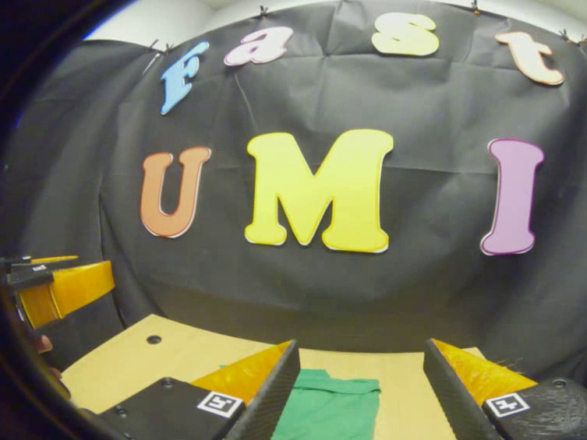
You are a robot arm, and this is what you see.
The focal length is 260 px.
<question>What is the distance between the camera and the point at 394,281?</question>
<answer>~509 millimeters</answer>
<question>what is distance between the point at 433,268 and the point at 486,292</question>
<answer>~183 millimeters</answer>
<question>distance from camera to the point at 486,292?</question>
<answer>~455 millimeters</answer>
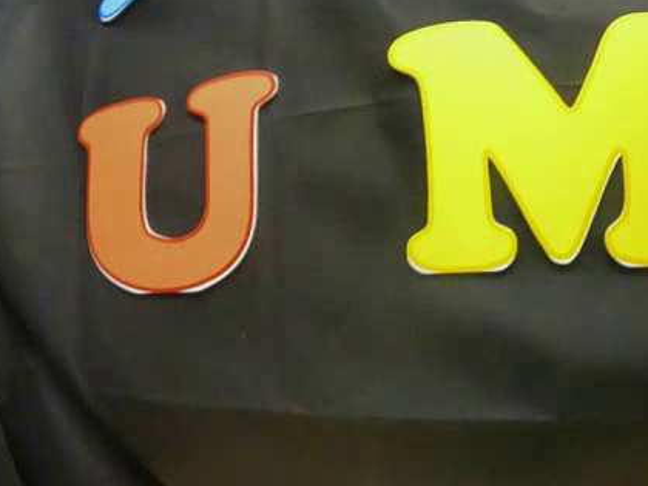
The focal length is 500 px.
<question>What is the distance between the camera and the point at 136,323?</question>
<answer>~588 millimeters</answer>
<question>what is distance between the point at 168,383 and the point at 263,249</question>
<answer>~241 millimeters</answer>
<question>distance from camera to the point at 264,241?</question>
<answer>~515 millimeters</answer>
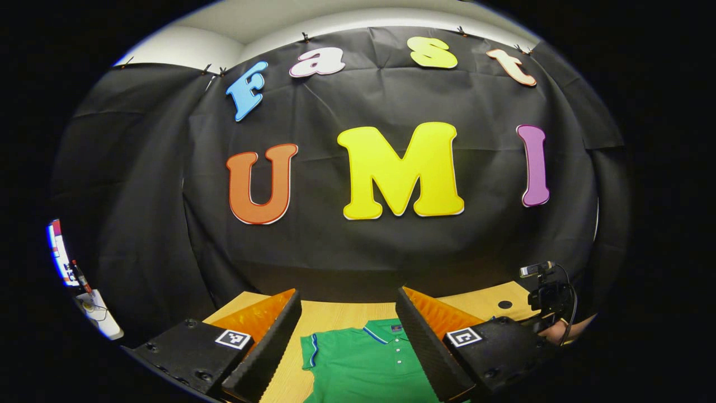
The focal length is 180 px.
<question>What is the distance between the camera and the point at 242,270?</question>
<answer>~573 millimeters</answer>
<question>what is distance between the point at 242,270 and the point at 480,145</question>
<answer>~977 millimeters</answer>
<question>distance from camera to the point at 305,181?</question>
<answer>~485 millimeters</answer>
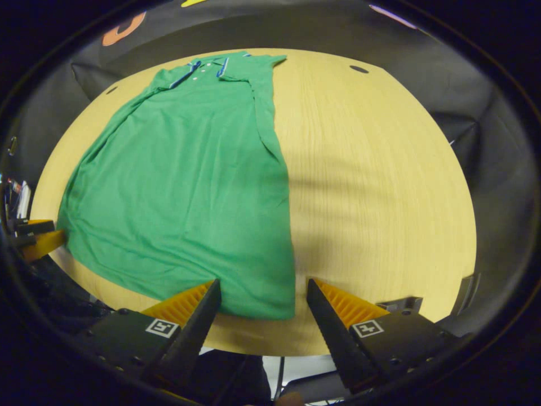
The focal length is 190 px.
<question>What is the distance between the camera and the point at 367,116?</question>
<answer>~215 millimeters</answer>
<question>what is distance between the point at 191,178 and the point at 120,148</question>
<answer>~152 millimeters</answer>
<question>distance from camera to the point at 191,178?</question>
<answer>~170 millimeters</answer>
